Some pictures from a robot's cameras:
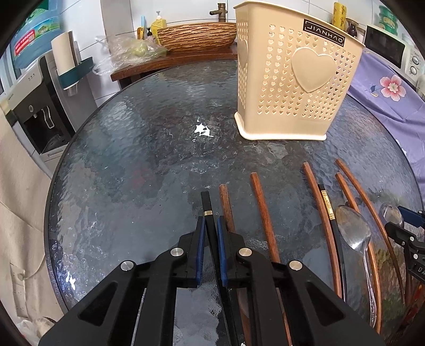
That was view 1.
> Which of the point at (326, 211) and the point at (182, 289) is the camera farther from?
point at (326, 211)
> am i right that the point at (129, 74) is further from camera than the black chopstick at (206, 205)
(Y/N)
Y
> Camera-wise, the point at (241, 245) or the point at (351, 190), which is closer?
point at (241, 245)
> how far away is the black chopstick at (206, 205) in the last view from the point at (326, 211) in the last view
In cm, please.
11.3
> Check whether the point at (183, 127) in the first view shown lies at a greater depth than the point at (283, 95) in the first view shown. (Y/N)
Y
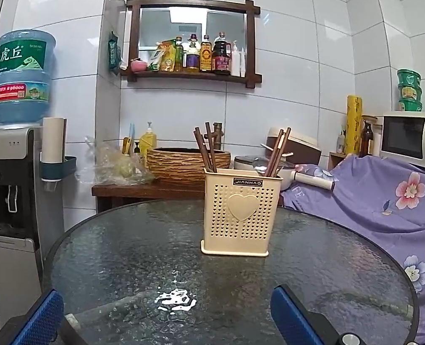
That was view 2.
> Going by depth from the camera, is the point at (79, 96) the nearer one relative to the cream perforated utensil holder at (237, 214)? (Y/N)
N
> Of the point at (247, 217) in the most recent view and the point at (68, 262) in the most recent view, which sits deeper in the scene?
point at (247, 217) in the most recent view
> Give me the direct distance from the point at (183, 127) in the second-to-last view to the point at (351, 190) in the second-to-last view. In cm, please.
23.1
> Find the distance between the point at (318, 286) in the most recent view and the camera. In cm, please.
38.0
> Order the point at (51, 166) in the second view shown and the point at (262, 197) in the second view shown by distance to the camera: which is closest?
point at (262, 197) in the second view shown
